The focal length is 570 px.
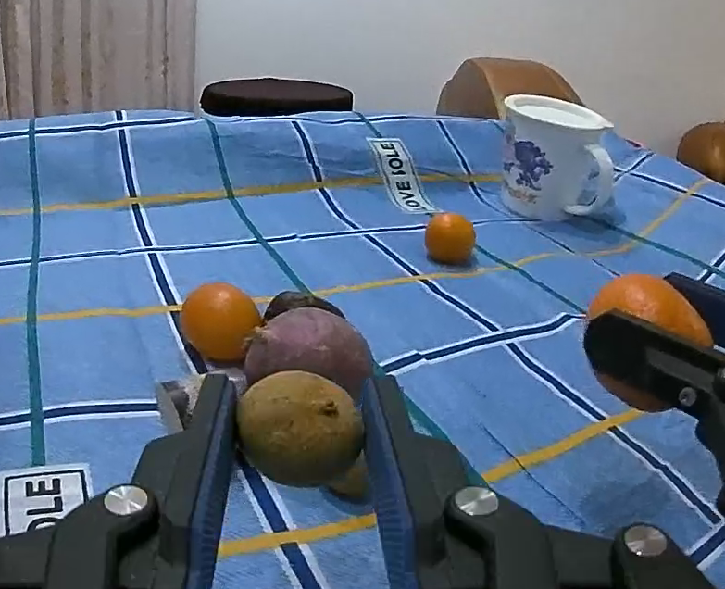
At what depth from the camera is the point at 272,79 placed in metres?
2.492

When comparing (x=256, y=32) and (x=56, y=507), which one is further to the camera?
(x=256, y=32)

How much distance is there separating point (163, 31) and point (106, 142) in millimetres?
2025

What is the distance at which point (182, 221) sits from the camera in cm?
39.9

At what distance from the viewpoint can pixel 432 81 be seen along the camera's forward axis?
8.382 feet

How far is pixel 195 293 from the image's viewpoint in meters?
0.261

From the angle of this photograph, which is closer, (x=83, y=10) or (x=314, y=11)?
(x=83, y=10)

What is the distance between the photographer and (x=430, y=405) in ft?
0.817

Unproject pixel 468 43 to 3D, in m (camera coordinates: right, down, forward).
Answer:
(0.519, -1.156, 2.449)

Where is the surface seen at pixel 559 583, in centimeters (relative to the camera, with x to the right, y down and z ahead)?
(2.9, 4.1, 7.1)

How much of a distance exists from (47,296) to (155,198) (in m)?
0.153

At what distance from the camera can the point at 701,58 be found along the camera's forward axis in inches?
91.20

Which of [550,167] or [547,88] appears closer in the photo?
[550,167]

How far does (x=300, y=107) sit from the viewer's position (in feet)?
6.833

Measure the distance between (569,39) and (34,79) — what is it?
7.434 feet

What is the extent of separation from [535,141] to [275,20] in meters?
2.363

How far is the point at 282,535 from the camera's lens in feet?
0.581
